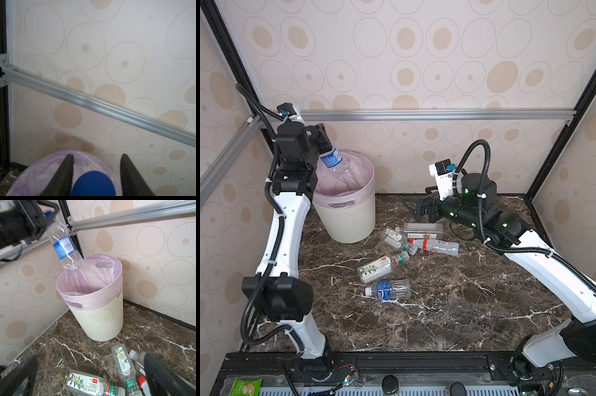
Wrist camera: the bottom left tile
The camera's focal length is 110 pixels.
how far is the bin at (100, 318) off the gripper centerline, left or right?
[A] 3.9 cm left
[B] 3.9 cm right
[B]
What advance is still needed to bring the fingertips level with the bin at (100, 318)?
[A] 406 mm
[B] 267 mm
[B]
